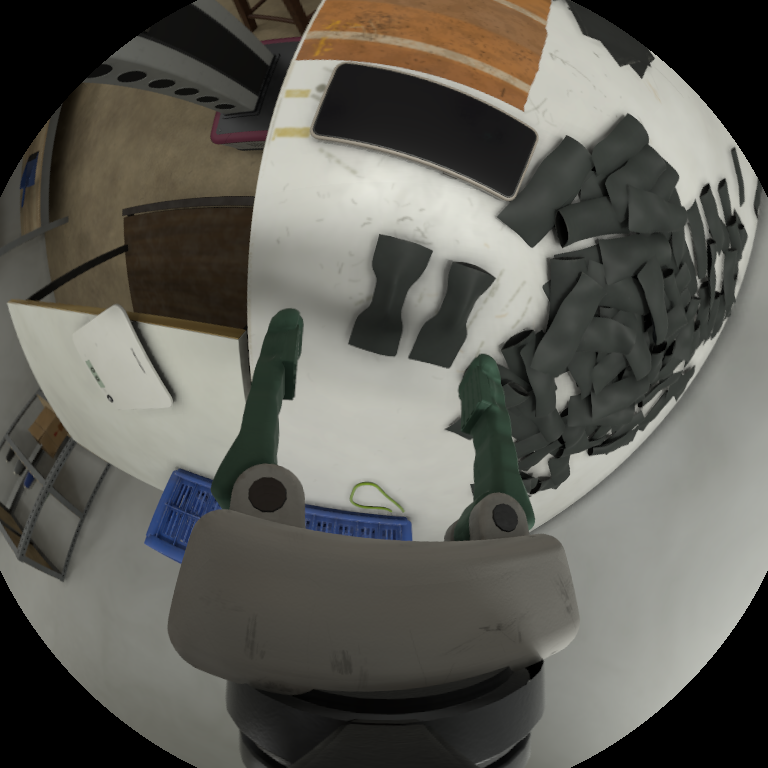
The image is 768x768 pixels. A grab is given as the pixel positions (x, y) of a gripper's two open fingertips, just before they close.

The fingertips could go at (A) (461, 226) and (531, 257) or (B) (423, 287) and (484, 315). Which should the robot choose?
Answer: B

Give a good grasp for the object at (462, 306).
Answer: [[430, 294], [478, 313]]

